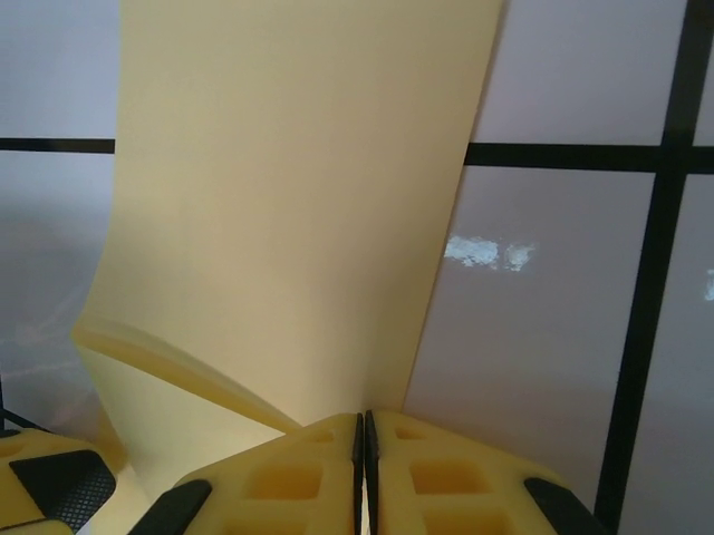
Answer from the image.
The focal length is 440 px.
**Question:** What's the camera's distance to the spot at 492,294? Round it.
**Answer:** 0.08m

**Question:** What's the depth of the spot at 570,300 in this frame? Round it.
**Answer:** 0.07m

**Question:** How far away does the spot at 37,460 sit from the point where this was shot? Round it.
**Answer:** 0.12m

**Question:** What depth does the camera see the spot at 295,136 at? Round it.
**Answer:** 0.09m

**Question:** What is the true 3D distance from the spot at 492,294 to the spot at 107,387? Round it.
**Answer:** 0.12m

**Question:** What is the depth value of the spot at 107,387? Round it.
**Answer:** 0.13m

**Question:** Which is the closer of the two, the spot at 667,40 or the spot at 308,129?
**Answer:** the spot at 667,40

